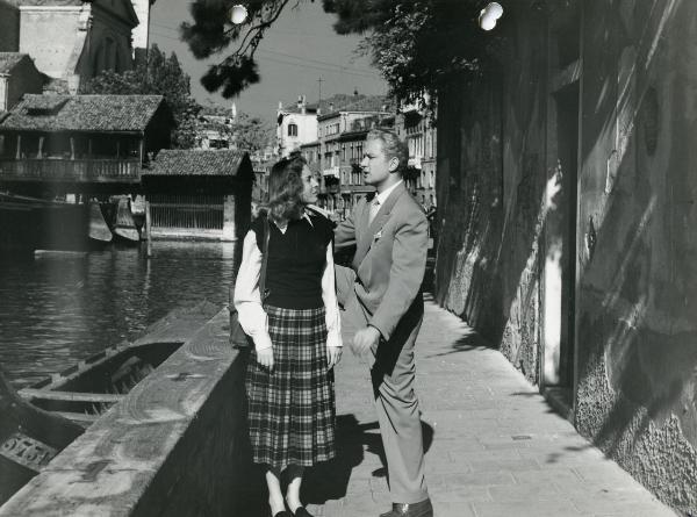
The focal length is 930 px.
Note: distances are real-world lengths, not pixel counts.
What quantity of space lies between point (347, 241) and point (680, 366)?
1.74m

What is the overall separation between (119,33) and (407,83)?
209 ft

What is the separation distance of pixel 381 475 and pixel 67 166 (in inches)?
1974

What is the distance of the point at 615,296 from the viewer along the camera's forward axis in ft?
17.6

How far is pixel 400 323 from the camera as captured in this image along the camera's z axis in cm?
447

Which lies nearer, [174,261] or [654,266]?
[654,266]

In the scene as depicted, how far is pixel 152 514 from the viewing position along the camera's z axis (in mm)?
2643

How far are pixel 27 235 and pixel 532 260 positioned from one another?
2791 centimetres

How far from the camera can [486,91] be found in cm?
1112

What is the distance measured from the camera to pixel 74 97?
54656 mm

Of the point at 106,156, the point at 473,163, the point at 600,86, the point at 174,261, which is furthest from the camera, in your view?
the point at 106,156

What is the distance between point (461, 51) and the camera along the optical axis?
34.5 feet

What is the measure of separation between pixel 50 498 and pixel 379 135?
2.60 m

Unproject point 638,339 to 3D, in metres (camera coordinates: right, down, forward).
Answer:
(1.52, 0.43, 4.88)

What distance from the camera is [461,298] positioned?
506 inches

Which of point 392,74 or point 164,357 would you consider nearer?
point 164,357

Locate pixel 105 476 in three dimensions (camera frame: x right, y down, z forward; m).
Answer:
(-0.69, 0.62, 2.62)

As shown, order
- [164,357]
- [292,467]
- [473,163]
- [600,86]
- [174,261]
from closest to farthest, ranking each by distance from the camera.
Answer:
[292,467] < [600,86] < [164,357] < [473,163] < [174,261]

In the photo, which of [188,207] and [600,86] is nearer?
[600,86]

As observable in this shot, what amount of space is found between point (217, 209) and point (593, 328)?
160 feet

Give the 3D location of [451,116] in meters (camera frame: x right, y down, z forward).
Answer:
(1.56, -2.15, 14.09)

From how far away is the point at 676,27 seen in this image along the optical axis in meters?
4.42

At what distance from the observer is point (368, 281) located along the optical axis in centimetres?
451
